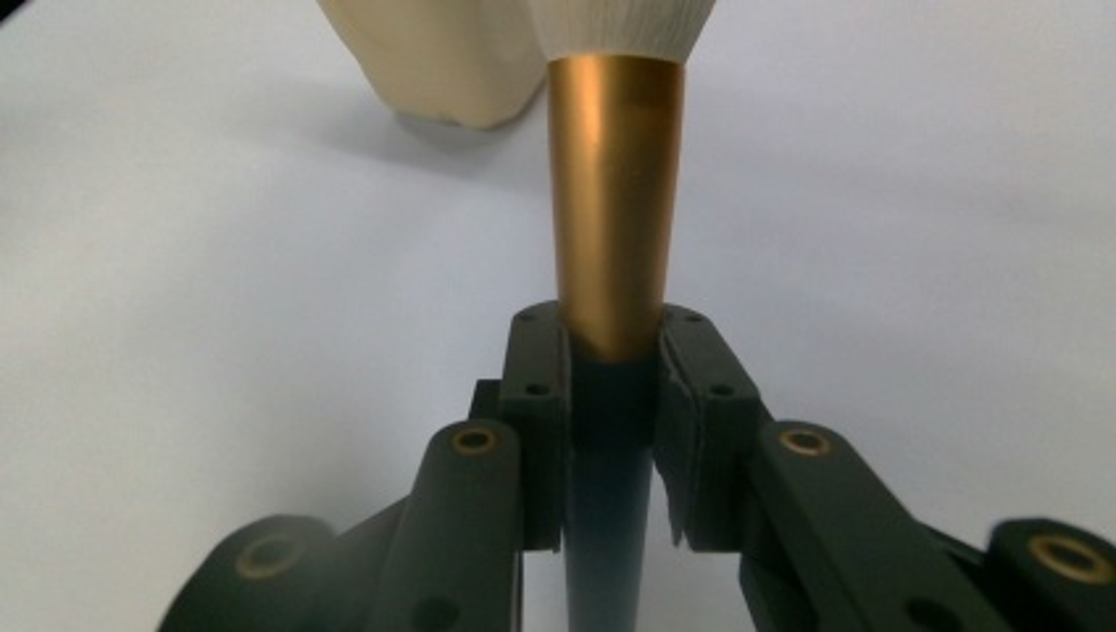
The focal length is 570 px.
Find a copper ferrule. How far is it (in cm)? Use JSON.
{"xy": [614, 93], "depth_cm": 7.6}
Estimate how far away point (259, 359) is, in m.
0.232
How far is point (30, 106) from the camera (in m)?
0.366
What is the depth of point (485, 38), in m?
0.218
